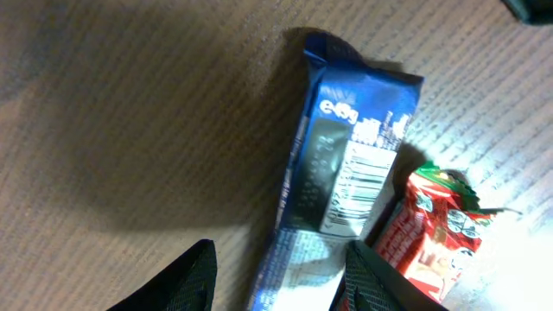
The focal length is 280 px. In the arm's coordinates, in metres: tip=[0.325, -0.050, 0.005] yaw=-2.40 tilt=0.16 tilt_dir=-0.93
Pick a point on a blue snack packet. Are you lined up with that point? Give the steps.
Blue snack packet: at (346, 164)
Spot straight below the gripper: (276, 255)
Error right in the image ≈ 0.021 m
Error up in the image ≈ 0.033 m
Image right, in the arm's axes = (cos(yaw), sin(yaw)) = (cos(-2.40), sin(-2.40)) = (-0.737, -0.675)
Image up, in the arm's axes = (-sin(yaw), cos(yaw)) = (0.675, -0.737)
Move = error right · image right + error up · image up = 0.021 · (-0.737, -0.675) + 0.033 · (0.675, -0.737) = (0.007, -0.038) m
Target = tip + move = (0.325, -0.050) + (0.007, -0.038) = (0.332, -0.088) m
Length of the move = √(0.007² + (-0.038)²) = 0.039 m
Lined up (within 0.02 m)? 0.039 ≥ 0.02, so no
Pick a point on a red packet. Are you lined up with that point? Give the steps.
Red packet: at (433, 242)
Spot straight below the gripper: (276, 255)
Error right in the image ≈ 0.052 m
Error up in the image ≈ 0.007 m
Image right, in the arm's axes = (cos(yaw), sin(yaw)) = (cos(-2.40), sin(-2.40)) = (-0.737, -0.675)
Image up, in the arm's axes = (-sin(yaw), cos(yaw)) = (0.675, -0.737)
Move = error right · image right + error up · image up = 0.052 · (-0.737, -0.675) + 0.007 · (0.675, -0.737) = (-0.034, -0.040) m
Target = tip + move = (0.325, -0.050) + (-0.034, -0.040) = (0.291, -0.090) m
Length of the move = √((-0.034)² + (-0.040)²) = 0.052 m
Lined up (within 0.02 m)? 0.052 ≥ 0.02, so no
